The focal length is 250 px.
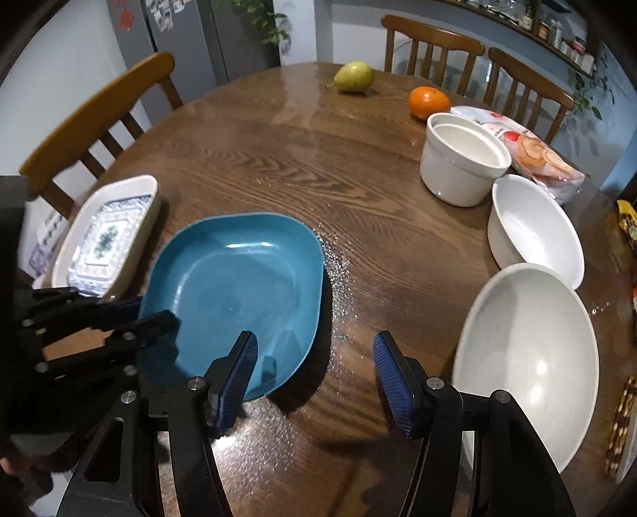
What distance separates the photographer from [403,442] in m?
0.120

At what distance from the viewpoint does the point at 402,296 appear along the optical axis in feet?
0.540

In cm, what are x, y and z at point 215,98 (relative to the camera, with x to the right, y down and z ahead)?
(-19.1, -33.0, 35.1)

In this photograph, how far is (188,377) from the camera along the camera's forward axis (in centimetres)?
13.1

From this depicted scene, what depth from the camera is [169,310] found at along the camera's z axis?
15.3 cm

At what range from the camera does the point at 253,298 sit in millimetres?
161

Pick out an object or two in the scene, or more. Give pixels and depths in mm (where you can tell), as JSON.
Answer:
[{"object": "shallower white bowl", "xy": [534, 227]}, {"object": "large white bowl", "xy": [526, 358]}, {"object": "food packet", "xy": [538, 155]}, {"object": "pear", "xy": [354, 78], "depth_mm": 282}, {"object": "blue square plate", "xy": [235, 282], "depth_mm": 166}, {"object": "deep white bowl", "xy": [462, 159], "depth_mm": 150}]

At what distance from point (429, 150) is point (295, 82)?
1.085ft

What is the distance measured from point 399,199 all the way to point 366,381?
155mm

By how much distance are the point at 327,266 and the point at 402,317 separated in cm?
6.5

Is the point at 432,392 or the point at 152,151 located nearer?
the point at 432,392

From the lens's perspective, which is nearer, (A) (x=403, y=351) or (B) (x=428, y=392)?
(B) (x=428, y=392)

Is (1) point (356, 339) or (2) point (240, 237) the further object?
(2) point (240, 237)

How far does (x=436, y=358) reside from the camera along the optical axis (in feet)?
0.471

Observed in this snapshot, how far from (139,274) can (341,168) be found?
0.218 metres

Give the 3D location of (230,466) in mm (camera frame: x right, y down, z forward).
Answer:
(-55, 126, 115)

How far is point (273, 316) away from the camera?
155 mm

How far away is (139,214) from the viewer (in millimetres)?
203
